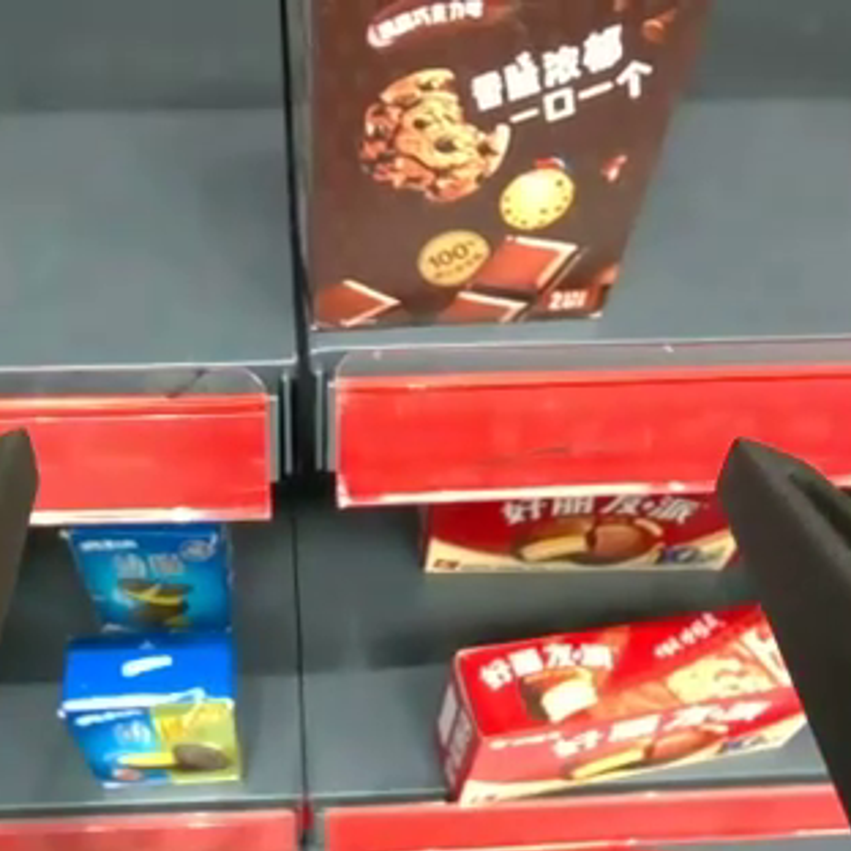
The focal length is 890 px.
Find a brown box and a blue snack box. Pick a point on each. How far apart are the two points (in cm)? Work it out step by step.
Brown box: at (484, 105), depth ≈ 20.6 cm
Blue snack box: at (145, 707), depth ≈ 49.1 cm
Offset in the image plane ≈ 24.9 cm
Depth offset = 49.1 − 20.6 = 28.5 cm
Distance = √(offset in the image plane² + depth offset²) = √(24.9² + 28.5²) = 37.8 cm
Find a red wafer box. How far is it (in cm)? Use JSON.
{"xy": [582, 707], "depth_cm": 50.0}
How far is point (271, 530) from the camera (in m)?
0.690
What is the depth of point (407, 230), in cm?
23.4
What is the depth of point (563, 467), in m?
0.269
